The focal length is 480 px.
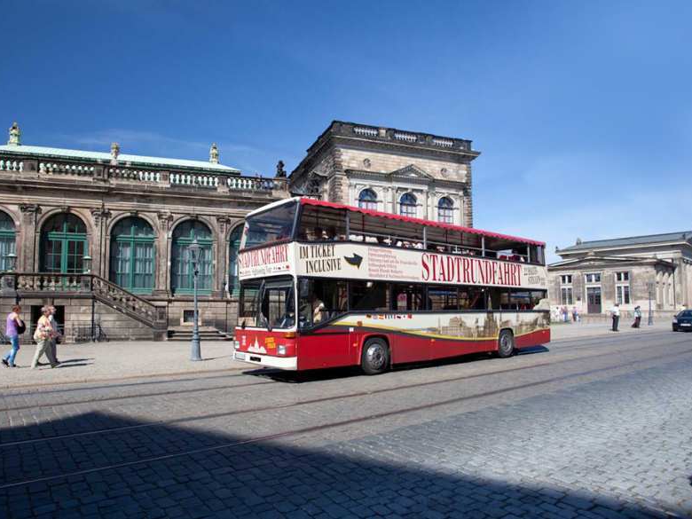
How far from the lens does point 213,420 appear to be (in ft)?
23.8

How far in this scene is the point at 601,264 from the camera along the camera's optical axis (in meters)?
72.1

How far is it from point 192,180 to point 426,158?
17544mm

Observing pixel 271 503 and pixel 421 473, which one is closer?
pixel 271 503

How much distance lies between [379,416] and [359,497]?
3.22 metres

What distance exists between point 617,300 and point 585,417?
7086cm

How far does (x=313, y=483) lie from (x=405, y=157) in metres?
32.4

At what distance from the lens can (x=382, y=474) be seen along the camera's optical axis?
16.7ft

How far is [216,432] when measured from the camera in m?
6.59

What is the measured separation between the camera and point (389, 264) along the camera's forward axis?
42.9 feet

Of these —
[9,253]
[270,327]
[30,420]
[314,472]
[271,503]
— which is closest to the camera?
[271,503]

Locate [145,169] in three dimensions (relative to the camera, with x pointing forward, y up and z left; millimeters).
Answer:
(25822, 5037, 11174)

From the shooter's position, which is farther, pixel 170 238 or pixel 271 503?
pixel 170 238

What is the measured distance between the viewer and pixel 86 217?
23970 millimetres

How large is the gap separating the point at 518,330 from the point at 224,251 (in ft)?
52.4

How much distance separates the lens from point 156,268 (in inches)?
994

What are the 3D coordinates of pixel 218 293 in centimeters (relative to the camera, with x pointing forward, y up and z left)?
(2608, -186, 707)

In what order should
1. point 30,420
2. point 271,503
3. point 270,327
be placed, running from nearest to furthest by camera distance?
1. point 271,503
2. point 30,420
3. point 270,327

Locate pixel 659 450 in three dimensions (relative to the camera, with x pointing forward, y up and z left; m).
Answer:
(6.15, -2.32, -3.79)

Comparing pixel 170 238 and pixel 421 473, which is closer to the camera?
pixel 421 473

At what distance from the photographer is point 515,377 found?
39.4 feet

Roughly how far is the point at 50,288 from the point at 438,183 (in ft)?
85.2

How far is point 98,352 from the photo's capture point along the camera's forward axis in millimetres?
16542
